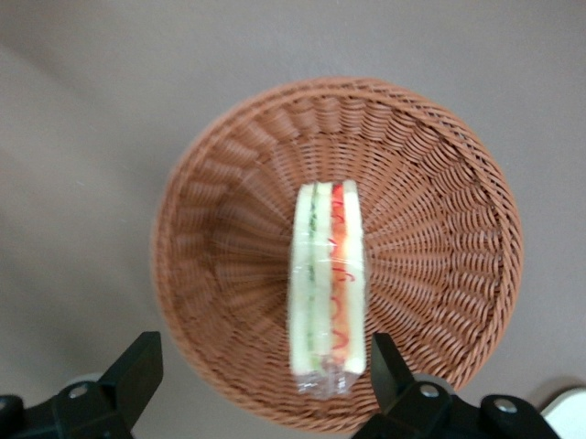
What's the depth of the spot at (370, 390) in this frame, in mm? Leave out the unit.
318
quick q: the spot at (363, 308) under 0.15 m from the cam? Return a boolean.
False
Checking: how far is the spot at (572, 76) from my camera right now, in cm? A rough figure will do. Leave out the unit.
30
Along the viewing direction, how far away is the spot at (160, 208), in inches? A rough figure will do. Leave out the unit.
11
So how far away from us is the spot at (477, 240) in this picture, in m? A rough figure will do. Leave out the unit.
0.29
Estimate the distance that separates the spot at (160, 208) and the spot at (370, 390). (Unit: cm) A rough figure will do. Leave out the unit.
24
